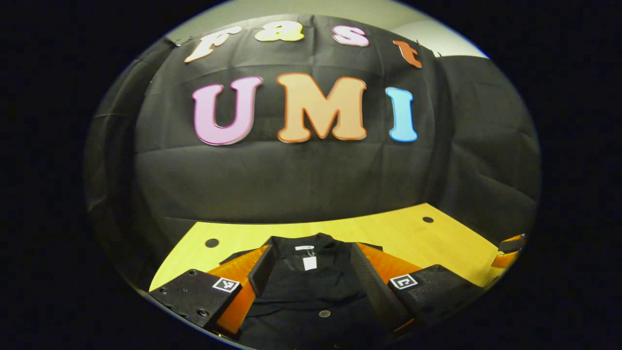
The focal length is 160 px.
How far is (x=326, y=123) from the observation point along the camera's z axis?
1.680 ft

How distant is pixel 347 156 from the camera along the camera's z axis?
559mm

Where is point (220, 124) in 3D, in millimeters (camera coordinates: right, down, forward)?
(-340, -226, 481)

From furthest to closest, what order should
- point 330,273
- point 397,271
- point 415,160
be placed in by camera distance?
point 415,160
point 330,273
point 397,271

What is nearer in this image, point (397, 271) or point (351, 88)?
point (397, 271)

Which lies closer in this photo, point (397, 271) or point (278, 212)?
point (397, 271)

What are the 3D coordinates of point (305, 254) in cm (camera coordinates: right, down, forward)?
(-1.2, 23.8, 36.6)

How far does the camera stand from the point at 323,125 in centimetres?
51.3

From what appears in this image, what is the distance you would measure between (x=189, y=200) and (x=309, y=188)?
529mm

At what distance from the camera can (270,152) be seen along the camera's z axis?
52.2cm

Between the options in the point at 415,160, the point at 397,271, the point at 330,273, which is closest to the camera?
the point at 397,271

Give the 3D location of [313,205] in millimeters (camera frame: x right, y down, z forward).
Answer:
(13, 128, 596)

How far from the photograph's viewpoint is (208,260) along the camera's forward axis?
294mm

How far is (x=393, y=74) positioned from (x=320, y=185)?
0.638 m

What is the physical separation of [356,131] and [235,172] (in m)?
0.482

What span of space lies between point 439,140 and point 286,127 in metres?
0.723

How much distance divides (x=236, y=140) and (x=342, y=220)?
1.736ft

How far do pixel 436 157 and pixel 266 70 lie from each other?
89.3 cm

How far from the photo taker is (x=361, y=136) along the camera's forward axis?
537 mm

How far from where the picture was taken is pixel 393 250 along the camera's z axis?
0.368 m

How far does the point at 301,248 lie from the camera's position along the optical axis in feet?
1.292

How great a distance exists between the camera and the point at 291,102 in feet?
1.572
